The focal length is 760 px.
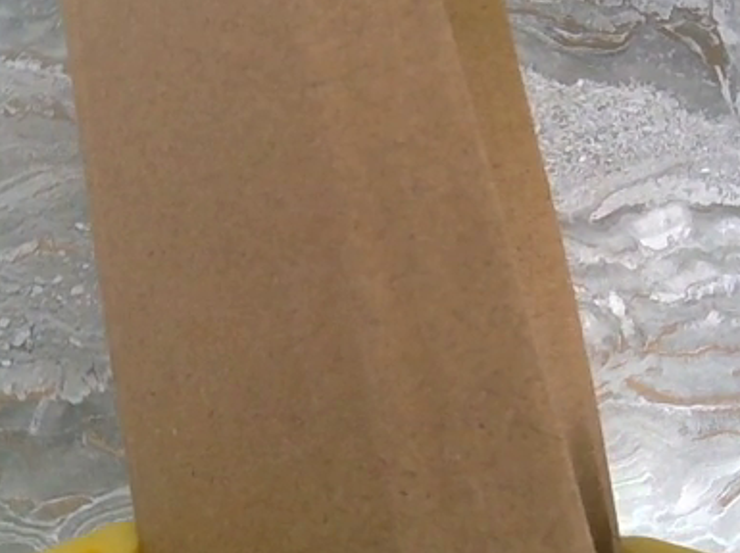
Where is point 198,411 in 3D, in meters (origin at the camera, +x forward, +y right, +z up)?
(0.082, -0.019, -0.015)

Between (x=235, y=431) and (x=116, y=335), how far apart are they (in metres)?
0.020

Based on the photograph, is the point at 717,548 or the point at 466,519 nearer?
the point at 466,519

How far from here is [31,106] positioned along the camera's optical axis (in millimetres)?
268

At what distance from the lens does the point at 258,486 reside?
78mm

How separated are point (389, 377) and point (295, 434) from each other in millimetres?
12

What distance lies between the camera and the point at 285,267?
7.9cm

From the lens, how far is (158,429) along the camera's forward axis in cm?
8.5

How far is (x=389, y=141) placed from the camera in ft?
0.259

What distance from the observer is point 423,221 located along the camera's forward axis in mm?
77

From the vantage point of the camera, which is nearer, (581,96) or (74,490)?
(74,490)

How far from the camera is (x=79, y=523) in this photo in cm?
22.6

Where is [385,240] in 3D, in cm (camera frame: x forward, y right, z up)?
(7.7, 0.2, 0.4)

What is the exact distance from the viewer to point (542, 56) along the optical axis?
0.296 meters

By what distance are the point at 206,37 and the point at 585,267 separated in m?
0.207

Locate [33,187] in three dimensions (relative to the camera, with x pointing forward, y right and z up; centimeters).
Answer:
(25.9, -11.5, 3.0)

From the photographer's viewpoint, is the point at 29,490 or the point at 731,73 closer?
the point at 29,490

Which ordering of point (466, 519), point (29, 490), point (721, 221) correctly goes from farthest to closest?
point (721, 221) > point (29, 490) > point (466, 519)

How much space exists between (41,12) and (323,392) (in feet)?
0.850

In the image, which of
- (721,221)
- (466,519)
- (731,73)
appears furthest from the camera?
(731,73)

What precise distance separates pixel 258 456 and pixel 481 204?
3.5 centimetres

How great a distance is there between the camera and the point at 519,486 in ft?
0.236
